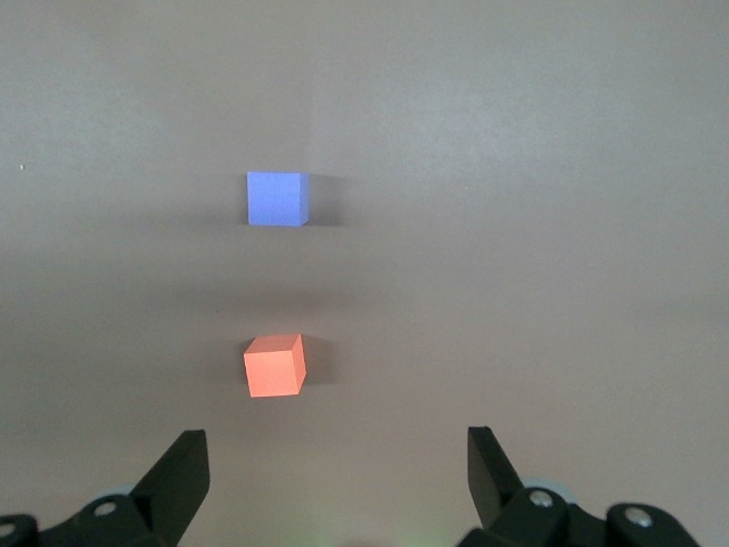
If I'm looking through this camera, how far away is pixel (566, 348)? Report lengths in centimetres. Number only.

59.2

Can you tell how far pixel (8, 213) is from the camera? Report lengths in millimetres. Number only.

571

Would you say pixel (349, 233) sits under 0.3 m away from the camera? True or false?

false

